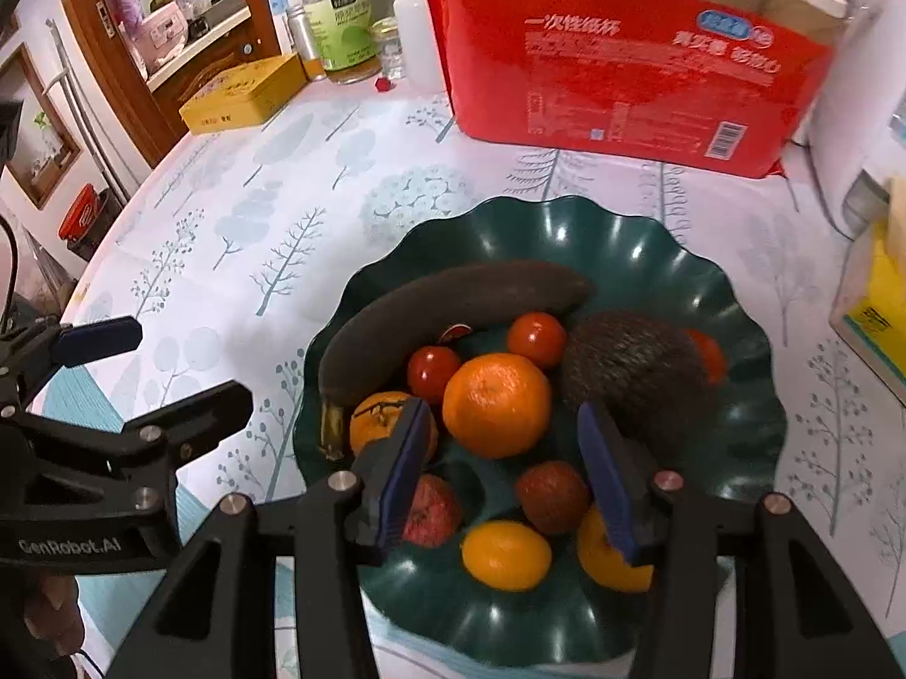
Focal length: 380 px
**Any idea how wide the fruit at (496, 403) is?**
44 mm

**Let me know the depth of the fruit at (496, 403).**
146 mm

